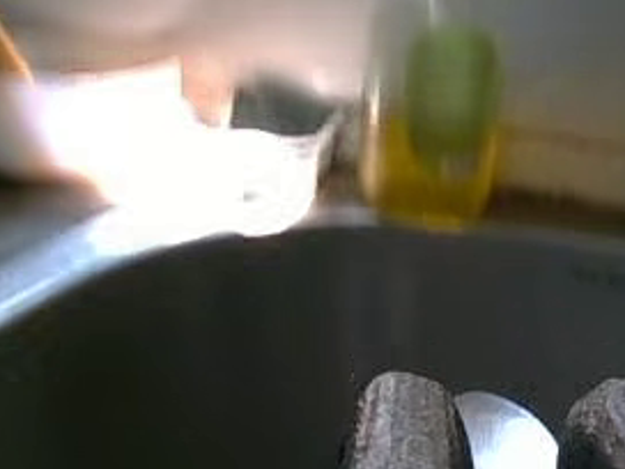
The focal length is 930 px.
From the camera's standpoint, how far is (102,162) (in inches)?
19.63

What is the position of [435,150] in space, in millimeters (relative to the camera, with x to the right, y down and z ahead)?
(60, -40, 447)

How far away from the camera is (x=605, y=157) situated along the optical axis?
0.486m

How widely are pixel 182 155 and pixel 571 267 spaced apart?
20.5cm

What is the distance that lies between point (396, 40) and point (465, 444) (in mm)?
379

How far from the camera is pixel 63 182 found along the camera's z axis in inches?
19.79

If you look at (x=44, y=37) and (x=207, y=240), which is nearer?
(x=207, y=240)

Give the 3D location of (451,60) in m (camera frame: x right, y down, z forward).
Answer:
(0.065, -0.079, 0.432)

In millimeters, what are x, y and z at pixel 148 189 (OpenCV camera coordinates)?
(-81, -22, 492)

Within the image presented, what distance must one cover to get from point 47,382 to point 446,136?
0.208 m

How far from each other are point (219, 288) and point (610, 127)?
0.713 ft

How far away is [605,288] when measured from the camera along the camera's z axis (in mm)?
443

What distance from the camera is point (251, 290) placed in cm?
45.4

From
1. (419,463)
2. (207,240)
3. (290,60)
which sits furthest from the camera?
(290,60)

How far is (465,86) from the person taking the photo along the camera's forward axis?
0.434 meters

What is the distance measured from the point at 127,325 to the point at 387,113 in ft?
0.512

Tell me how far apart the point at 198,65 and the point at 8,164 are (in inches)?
5.02

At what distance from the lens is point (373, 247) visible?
465 millimetres

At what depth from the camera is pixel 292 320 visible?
0.465 meters

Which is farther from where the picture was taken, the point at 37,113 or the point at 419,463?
the point at 37,113

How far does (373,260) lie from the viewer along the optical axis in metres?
0.467

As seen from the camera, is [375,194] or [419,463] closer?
[419,463]

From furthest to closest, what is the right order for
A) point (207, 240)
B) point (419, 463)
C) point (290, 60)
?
point (290, 60) → point (207, 240) → point (419, 463)
